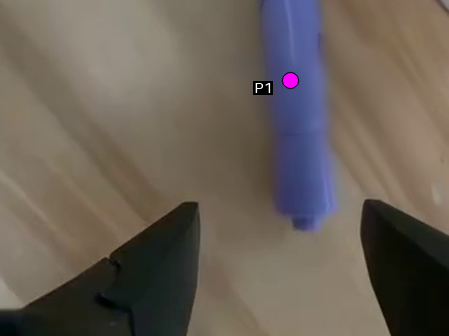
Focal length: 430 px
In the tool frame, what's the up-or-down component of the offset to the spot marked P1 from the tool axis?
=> up 1.2 inches
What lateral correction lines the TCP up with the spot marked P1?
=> right 0.1 inches
